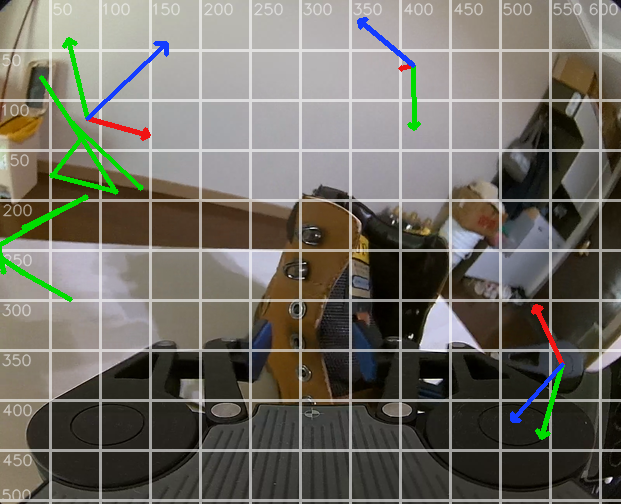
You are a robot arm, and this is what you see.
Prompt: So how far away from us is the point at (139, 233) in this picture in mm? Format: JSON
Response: {"answer_mm": 1132}

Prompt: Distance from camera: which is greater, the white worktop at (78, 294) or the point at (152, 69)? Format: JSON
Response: {"answer": "point at (152, 69)"}

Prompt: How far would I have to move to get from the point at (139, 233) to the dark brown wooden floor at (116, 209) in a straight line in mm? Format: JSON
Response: {"answer_mm": 220}

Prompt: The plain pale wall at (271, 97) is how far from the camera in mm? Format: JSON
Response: {"answer_mm": 1218}

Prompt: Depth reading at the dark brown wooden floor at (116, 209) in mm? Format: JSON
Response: {"answer_mm": 1163}

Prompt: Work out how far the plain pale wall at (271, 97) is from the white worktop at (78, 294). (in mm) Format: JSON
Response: {"answer_mm": 1291}

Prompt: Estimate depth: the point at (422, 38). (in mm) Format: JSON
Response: {"answer_mm": 1106}

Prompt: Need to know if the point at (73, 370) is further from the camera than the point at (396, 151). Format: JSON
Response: {"answer": false}

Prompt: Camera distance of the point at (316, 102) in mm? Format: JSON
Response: {"answer_mm": 1286}

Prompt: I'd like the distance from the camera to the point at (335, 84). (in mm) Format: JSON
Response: {"answer_mm": 1234}

